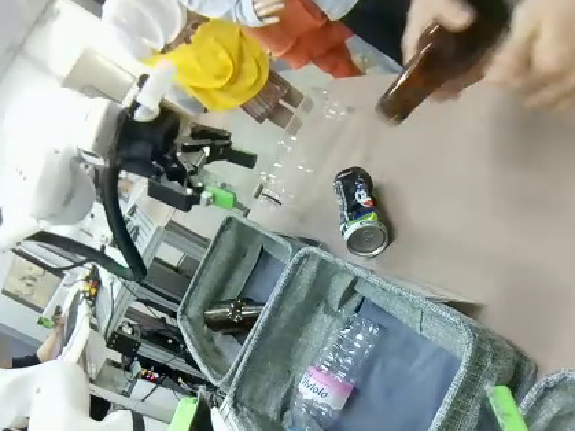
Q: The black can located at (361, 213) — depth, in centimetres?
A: Around 63.2 centimetres
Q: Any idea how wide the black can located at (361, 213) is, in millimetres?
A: Around 53 millimetres
